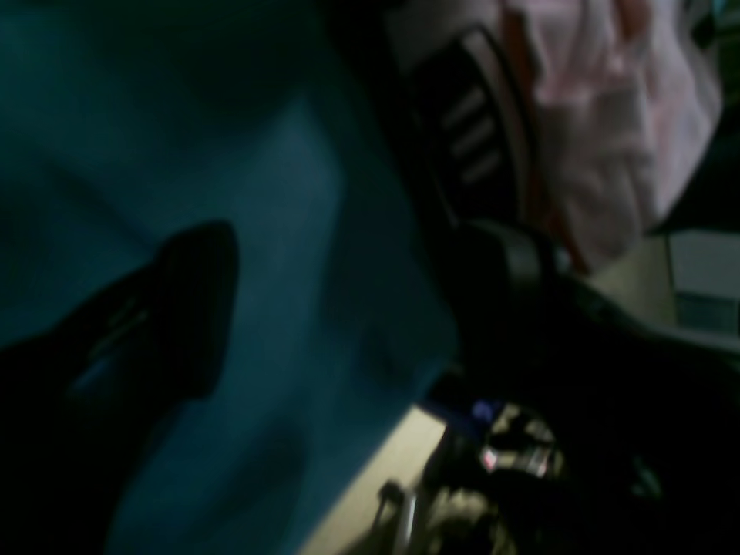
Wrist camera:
> Pixel (x=405, y=223) and pixel (x=183, y=215): which of them is farther from the lens?
pixel (x=405, y=223)
> Distance of pixel (x=20, y=209) from the lens?
82 millimeters
> Of pixel (x=187, y=197) and pixel (x=319, y=457), which lies nearer to the camera?
pixel (x=187, y=197)
> distance camera pixel (x=529, y=55)
124 millimeters
> please estimate depth for pixel (x=279, y=438)
131 millimeters
> Taking depth into account, what's the distance between pixel (x=319, y=457) and pixel (x=279, y=438)?
20 millimeters
